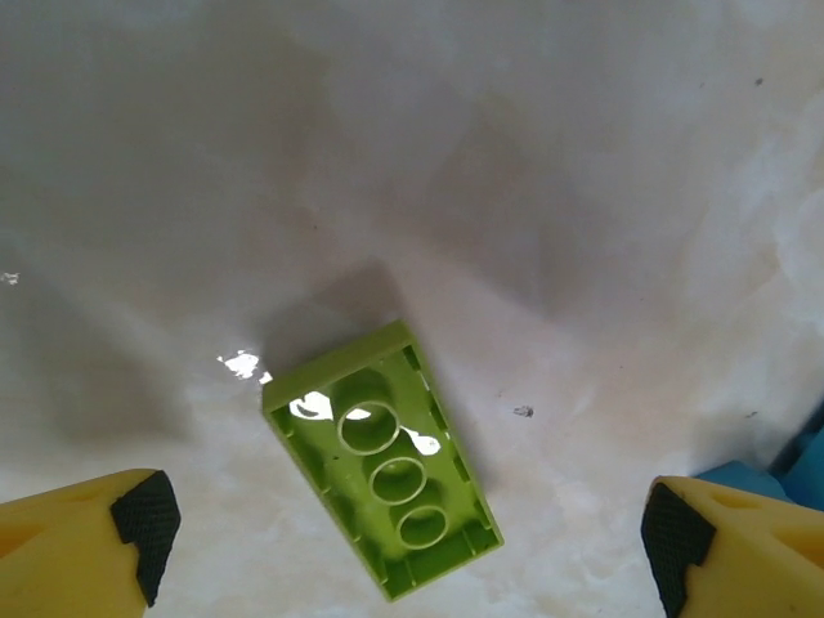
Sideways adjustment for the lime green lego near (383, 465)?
0.5 cm left.
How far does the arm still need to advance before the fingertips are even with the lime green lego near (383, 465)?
About 1.3 cm.
